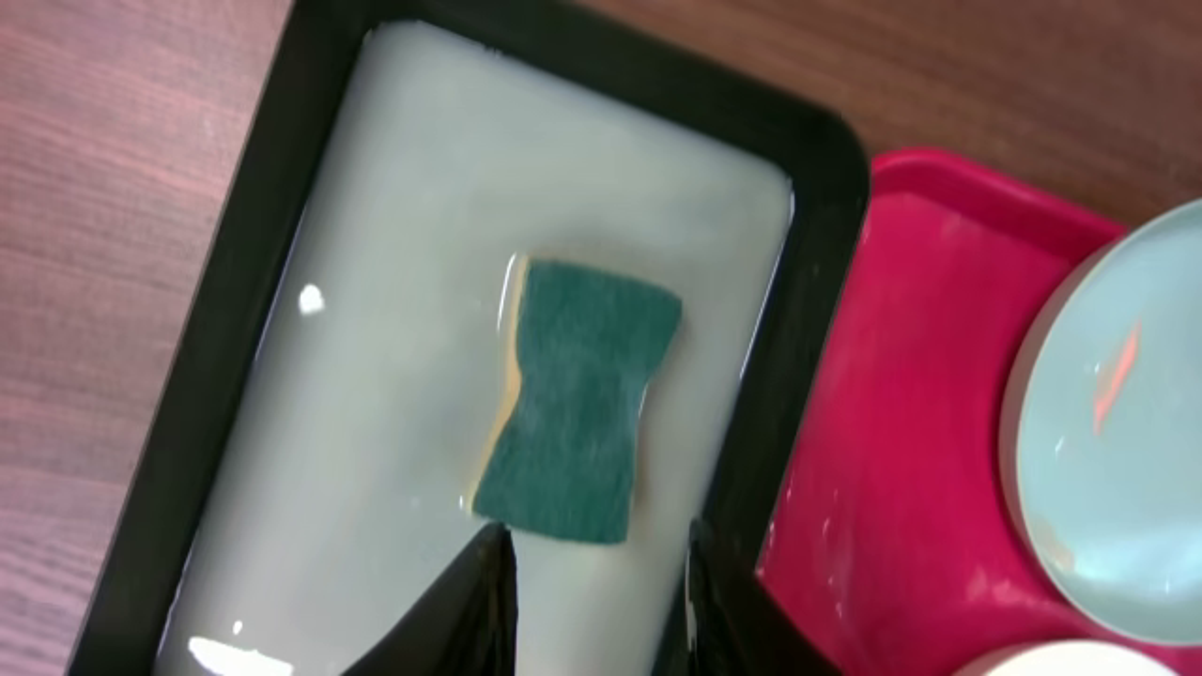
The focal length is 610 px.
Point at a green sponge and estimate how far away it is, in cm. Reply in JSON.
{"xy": [594, 327], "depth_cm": 20.0}
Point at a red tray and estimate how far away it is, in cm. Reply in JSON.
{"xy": [904, 579], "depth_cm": 25.1}
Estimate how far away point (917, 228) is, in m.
0.248
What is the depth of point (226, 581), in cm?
20.8
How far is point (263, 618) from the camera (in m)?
0.211
